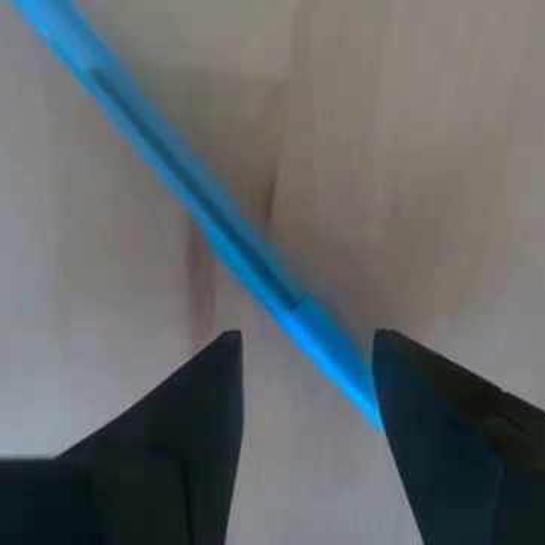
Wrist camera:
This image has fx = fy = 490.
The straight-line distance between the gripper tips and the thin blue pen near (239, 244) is 2.9 centimeters.
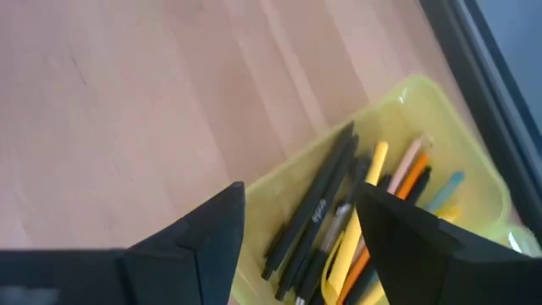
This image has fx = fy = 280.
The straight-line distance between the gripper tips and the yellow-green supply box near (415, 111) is 19.0 centimeters.
